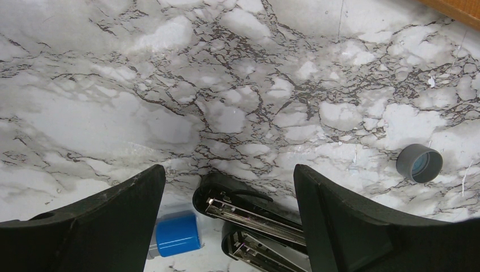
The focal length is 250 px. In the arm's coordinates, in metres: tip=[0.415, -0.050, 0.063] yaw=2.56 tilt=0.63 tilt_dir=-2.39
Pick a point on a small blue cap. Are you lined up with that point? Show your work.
Small blue cap: at (177, 230)
Where the gripper would land if lowered straight down: (222, 147)
Error right in the image ≈ -0.038 m
Error up in the image ≈ -0.061 m
Image right, in the arm's axes = (cos(yaw), sin(yaw)) = (cos(2.56), sin(2.56)) = (-0.836, 0.549)
Image up, in the arm's axes = (-sin(yaw), cos(yaw)) = (-0.549, -0.836)
Move = error right * image right + error up * image up = -0.038 * (-0.836, 0.549) + (-0.061) * (-0.549, -0.836) = (0.065, 0.030) m
New position = tip + move = (0.415, -0.050) + (0.065, 0.030) = (0.480, -0.020) m
Length of the move = sqrt(0.065^2 + 0.030^2) = 0.072 m
Lined up (within 0.02 m)? 0.072 >= 0.02, so no
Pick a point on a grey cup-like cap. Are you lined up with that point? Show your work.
Grey cup-like cap: at (419, 161)
Where the gripper would land if lowered straight down: (222, 147)
Error right in the image ≈ 0.181 m
Error up in the image ≈ -0.022 m
Image right, in the arm's axes = (cos(yaw), sin(yaw)) = (cos(2.56), sin(2.56)) = (-0.836, 0.549)
Image up, in the arm's axes = (-sin(yaw), cos(yaw)) = (-0.549, -0.836)
Move = error right * image right + error up * image up = 0.181 * (-0.836, 0.549) + (-0.022) * (-0.549, -0.836) = (-0.139, 0.118) m
New position = tip + move = (0.415, -0.050) + (-0.139, 0.118) = (0.276, 0.068) m
Length of the move = sqrt((-0.139)^2 + 0.118^2) = 0.182 m
Lined up (within 0.02 m)? 0.182 >= 0.02, so no
